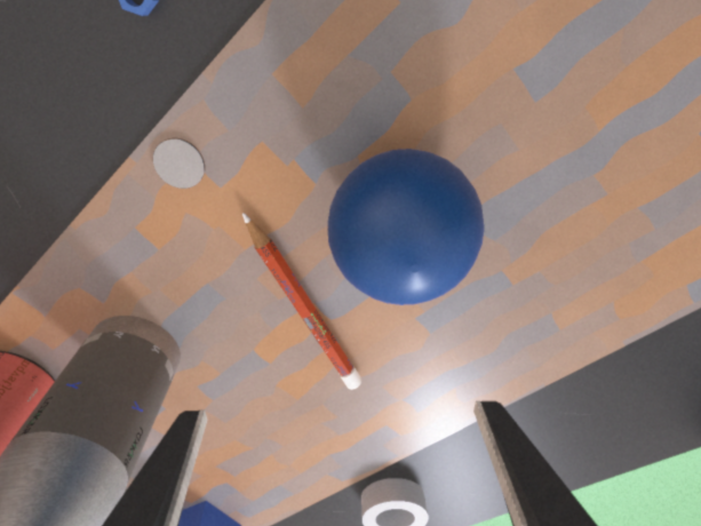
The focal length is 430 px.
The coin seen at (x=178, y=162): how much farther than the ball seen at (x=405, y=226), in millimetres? 47
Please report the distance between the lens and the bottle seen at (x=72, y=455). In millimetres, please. 177
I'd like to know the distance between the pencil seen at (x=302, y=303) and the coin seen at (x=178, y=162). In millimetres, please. 95
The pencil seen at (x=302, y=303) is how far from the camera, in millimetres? 239
